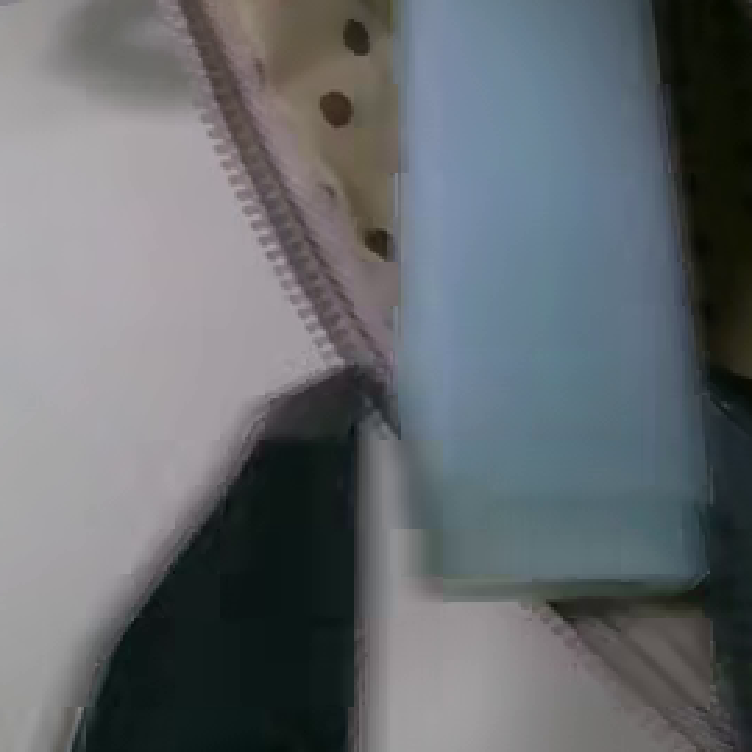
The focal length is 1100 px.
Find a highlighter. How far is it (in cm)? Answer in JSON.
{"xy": [538, 199], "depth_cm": 9.1}
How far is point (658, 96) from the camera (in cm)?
9.6
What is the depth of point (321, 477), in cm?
7.4
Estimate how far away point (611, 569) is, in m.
0.082
